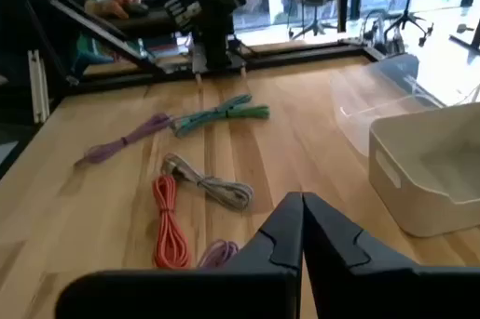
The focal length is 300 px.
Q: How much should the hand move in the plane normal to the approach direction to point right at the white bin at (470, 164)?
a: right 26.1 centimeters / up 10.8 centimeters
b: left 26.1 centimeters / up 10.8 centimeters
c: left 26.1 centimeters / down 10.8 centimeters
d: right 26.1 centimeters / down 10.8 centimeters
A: d
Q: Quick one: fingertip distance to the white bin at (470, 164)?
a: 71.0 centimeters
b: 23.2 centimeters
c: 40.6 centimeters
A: c
